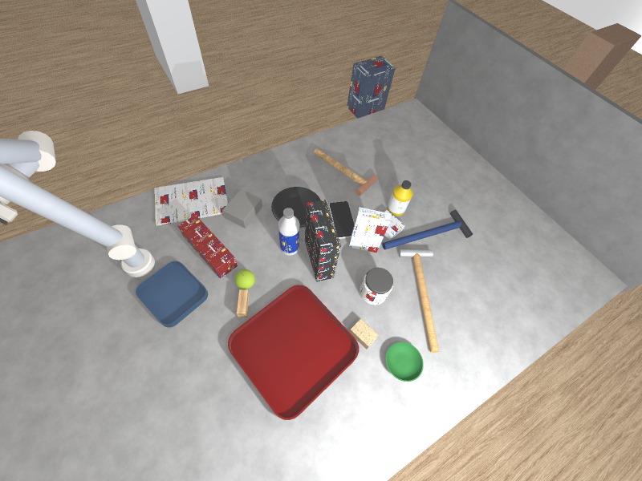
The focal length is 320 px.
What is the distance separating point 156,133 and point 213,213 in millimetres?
1569

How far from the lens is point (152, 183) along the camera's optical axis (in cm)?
207.3

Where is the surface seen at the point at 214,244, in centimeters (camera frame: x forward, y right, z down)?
(100.8, -33.1, 1.1)

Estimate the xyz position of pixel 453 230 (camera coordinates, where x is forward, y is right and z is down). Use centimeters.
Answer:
(118.0, 48.2, -3.7)

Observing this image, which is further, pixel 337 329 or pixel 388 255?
pixel 388 255

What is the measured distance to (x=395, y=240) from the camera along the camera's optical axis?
111.3 centimetres

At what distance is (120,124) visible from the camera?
7.655 feet

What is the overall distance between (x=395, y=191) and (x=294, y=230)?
1.300ft

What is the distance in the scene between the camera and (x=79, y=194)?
6.526 ft

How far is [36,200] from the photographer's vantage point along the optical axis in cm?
67.4

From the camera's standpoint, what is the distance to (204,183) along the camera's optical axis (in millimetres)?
1207

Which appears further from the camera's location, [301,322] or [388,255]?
[388,255]

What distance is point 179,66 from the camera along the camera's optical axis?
7.877 feet

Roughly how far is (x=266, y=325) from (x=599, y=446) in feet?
5.406

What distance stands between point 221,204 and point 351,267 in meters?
0.514

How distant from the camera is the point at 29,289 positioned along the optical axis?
96.2 centimetres

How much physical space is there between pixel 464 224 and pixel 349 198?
42.5 cm

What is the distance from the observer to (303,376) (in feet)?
2.900

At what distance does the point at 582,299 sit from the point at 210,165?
207.9 centimetres

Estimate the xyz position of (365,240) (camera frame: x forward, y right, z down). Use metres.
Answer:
(1.060, 0.146, 0.001)
